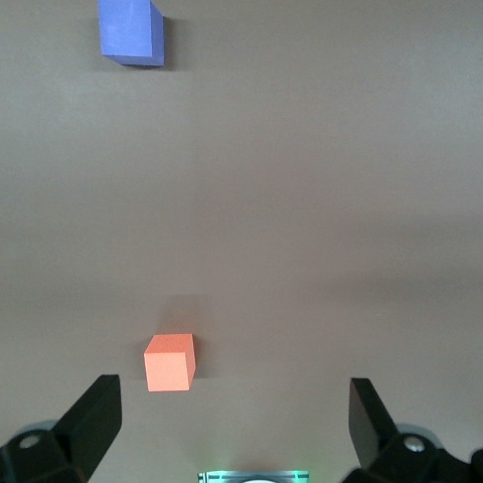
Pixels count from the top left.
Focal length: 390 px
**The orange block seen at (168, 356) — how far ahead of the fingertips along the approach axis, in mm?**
Approx. 381 millimetres.

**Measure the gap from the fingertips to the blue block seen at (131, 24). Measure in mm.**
roughly 441 millimetres

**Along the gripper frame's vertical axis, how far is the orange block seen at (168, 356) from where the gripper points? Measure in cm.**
You'd move 14.8 centimetres down.

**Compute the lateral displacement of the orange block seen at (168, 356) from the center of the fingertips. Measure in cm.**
12.3 centimetres to the left, approximately.

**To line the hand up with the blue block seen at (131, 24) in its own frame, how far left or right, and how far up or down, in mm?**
Move the gripper 139 millimetres to the left and 276 millimetres up.

